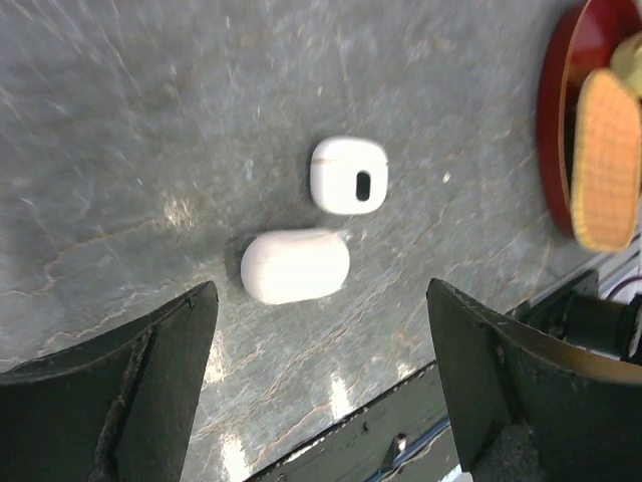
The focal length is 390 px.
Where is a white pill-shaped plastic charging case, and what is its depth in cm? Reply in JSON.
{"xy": [348, 166], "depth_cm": 22.5}
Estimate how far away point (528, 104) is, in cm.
38.7
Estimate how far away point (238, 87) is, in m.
0.20
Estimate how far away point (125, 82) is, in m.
0.17
